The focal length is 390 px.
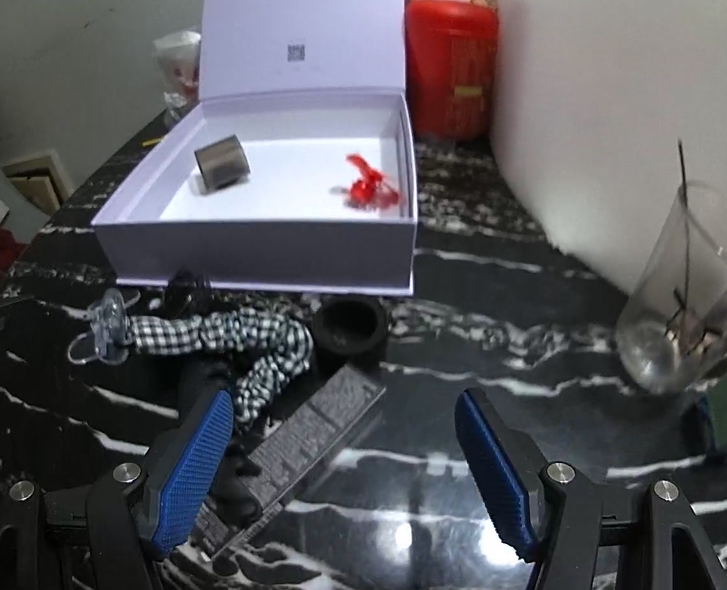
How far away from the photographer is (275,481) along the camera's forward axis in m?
0.159

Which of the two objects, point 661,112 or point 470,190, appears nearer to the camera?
point 661,112

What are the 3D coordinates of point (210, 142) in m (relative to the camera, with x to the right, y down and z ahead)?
(-0.174, -0.175, 0.402)

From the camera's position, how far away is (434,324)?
0.241 m

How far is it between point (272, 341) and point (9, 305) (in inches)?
11.03

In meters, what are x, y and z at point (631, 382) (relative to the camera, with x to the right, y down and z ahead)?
(0.172, 0.057, 0.205)

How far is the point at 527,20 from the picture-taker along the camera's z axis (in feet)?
0.800

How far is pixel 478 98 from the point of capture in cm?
36.1

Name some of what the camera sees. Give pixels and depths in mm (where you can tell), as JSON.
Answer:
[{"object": "red clip", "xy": [367, 187], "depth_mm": 304}, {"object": "flat grey box", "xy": [306, 434], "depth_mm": 174}, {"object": "glass", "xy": [692, 297]}, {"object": "smoky grey clip", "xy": [223, 163], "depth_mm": 320}, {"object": "red canister", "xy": [447, 66], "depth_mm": 335}, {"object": "checked fabric bow", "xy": [236, 337], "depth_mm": 191}]

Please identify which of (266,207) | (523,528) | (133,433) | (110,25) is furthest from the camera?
(110,25)

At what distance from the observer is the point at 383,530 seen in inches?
6.28

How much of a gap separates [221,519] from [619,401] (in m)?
0.227

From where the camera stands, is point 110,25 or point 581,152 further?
point 110,25

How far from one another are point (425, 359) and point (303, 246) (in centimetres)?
9.8

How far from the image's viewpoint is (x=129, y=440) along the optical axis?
0.602 feet

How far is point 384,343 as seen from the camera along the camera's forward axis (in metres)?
0.211

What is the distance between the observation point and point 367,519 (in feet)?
0.535

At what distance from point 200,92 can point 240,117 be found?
0.057m
